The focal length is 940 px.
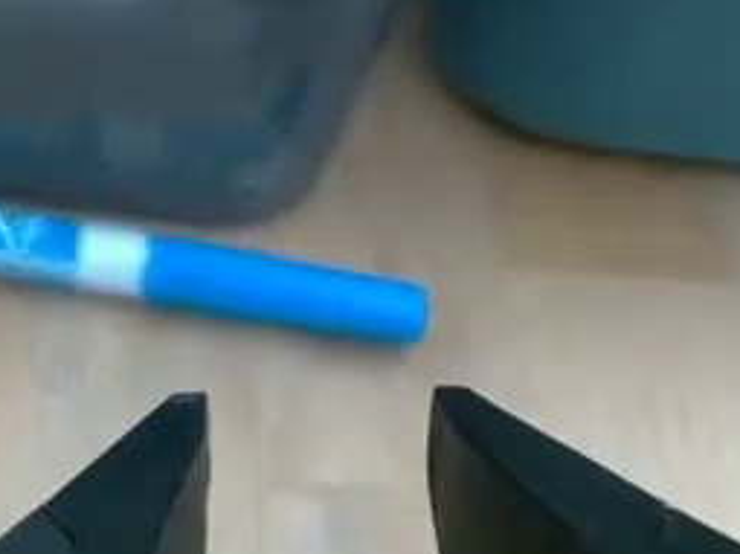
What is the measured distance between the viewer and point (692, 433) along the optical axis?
178mm

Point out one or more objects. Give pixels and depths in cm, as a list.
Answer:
- blue marker [27,239]: 15.9 cm

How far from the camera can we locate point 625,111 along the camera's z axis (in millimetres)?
190

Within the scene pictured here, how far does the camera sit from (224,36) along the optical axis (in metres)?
0.143

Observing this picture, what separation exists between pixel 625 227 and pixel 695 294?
0.019 metres

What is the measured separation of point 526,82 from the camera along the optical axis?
0.193m

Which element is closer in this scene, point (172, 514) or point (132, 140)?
point (172, 514)

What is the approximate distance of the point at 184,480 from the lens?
80 mm

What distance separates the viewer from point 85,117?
0.156 meters

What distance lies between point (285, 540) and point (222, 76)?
75 millimetres

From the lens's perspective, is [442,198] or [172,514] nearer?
[172,514]

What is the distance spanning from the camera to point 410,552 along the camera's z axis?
0.498 ft

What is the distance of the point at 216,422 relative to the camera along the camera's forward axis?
158mm

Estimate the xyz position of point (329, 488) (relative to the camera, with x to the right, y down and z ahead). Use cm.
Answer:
(-0.7, 3.5, 15.5)

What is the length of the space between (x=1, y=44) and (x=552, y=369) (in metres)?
0.112

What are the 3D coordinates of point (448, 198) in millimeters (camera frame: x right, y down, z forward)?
(15, -16, 201)

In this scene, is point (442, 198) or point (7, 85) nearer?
point (7, 85)

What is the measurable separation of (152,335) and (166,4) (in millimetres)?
59
